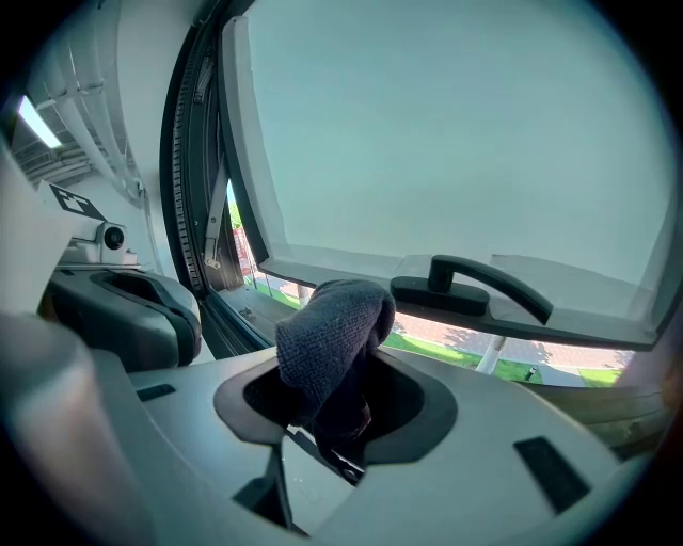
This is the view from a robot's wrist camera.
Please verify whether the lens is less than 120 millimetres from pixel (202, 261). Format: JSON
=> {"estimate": false}
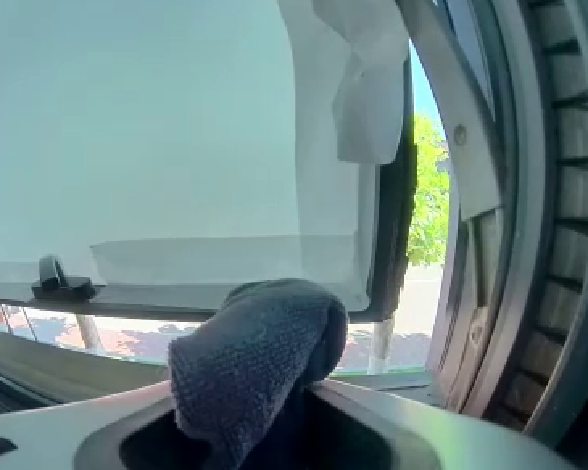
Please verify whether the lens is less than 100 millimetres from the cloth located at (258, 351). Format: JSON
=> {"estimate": true}
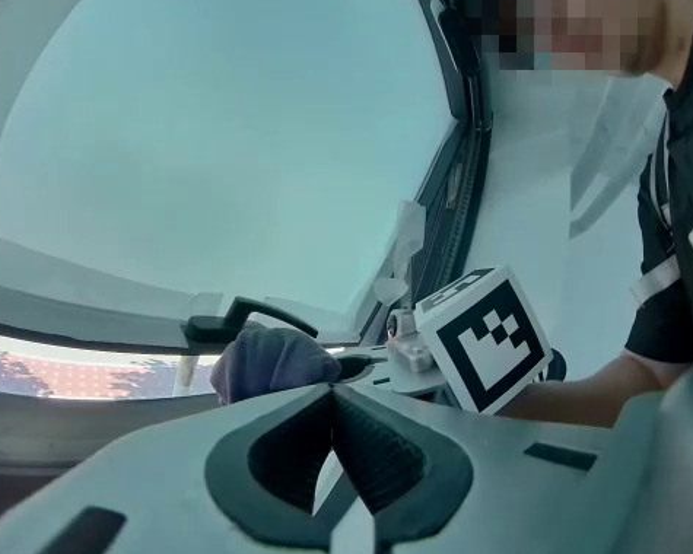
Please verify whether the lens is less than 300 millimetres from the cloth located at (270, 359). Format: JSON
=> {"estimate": true}
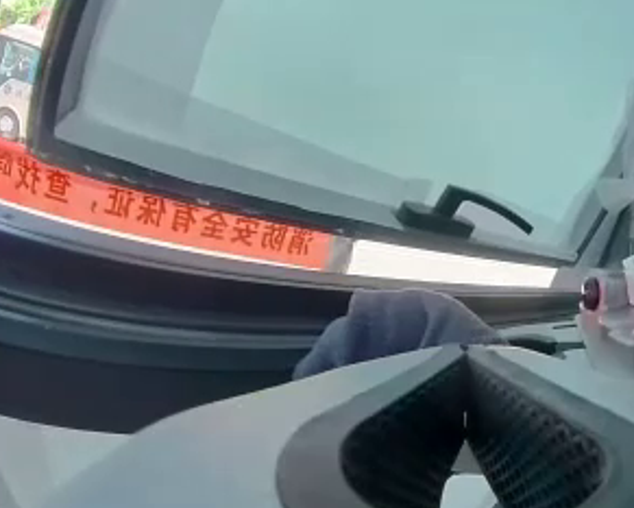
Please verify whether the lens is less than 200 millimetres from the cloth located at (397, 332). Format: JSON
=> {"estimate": true}
